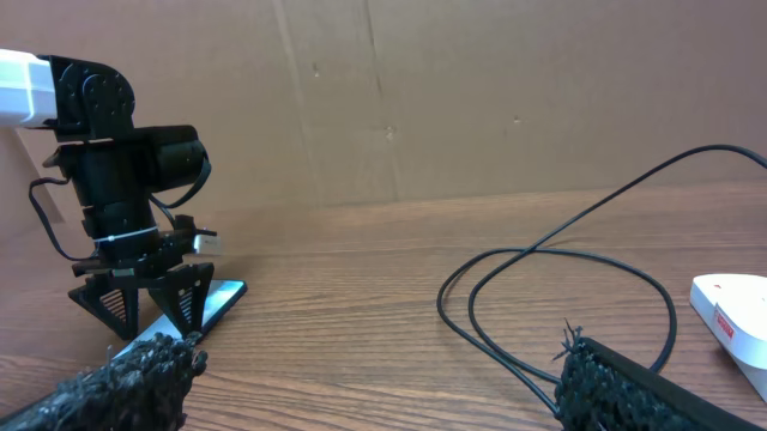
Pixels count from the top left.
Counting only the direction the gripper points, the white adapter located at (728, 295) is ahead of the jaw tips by 17 centimeters.
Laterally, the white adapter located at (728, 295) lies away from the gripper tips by 26 centimeters right.
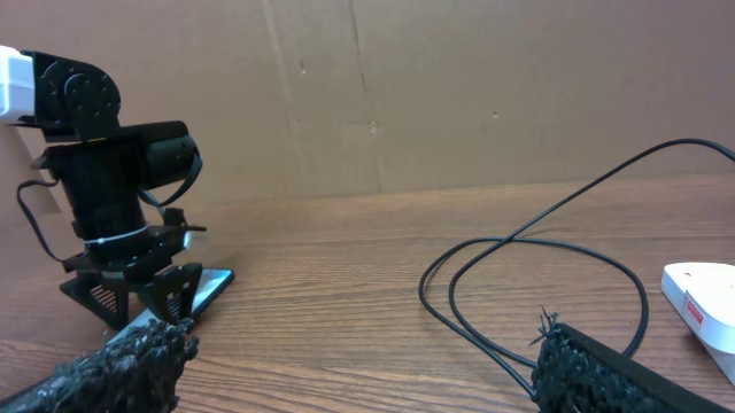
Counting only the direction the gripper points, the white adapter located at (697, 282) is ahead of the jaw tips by 17 centimeters.
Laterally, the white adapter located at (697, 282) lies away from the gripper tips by 26 centimeters right.
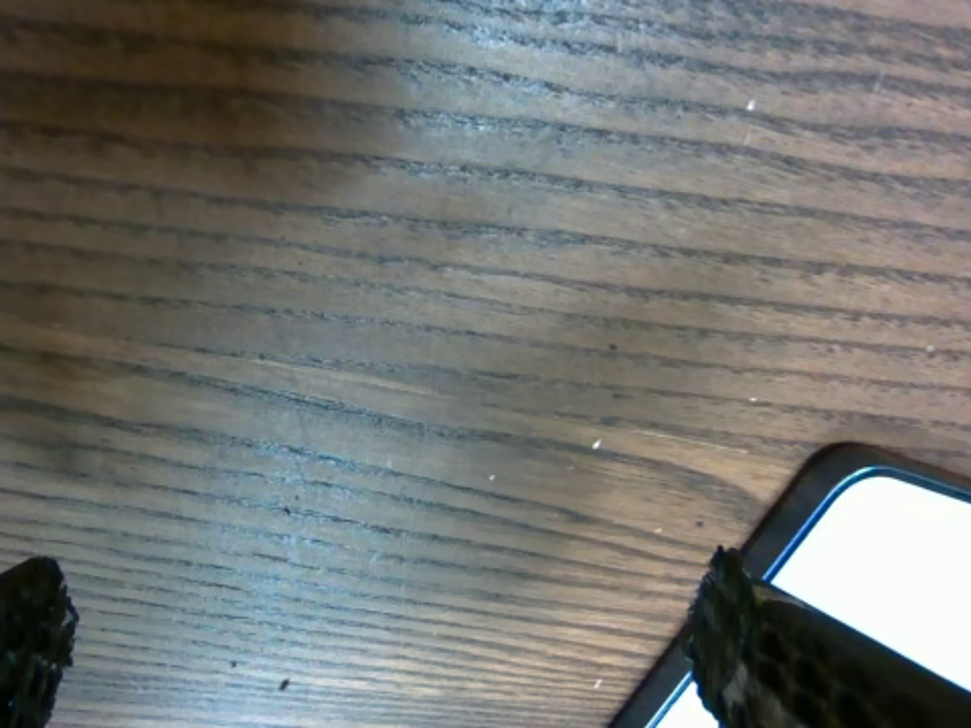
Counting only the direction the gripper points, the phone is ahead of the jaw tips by 3 centimeters.
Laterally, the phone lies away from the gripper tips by 10 centimeters right.
